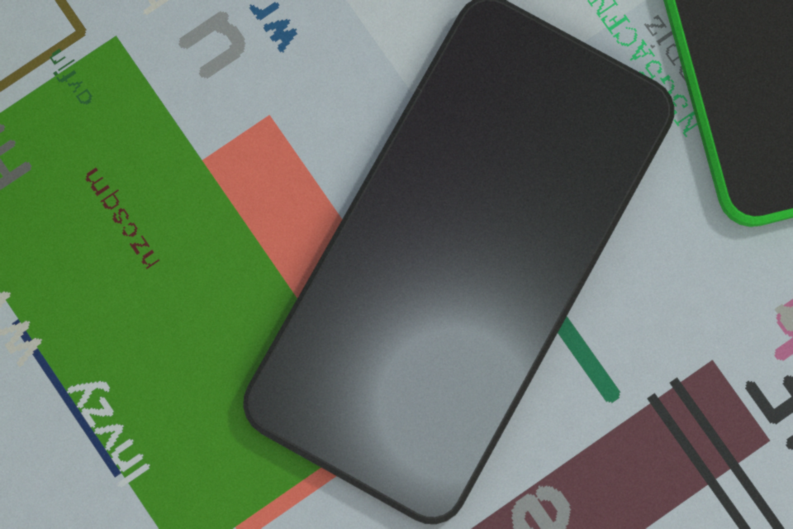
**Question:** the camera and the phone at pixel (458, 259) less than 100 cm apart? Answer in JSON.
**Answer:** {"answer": true}

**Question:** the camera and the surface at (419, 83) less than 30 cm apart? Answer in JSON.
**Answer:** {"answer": false}

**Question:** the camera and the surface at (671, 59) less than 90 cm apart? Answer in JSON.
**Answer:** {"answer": true}

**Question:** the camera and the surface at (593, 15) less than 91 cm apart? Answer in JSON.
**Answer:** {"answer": true}

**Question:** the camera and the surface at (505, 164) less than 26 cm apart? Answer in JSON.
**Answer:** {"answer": false}

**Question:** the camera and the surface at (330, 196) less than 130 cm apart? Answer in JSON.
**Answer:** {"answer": true}

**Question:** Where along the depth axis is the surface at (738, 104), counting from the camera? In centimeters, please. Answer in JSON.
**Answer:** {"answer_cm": 59.2}

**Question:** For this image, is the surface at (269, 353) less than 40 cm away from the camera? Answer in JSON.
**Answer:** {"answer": false}

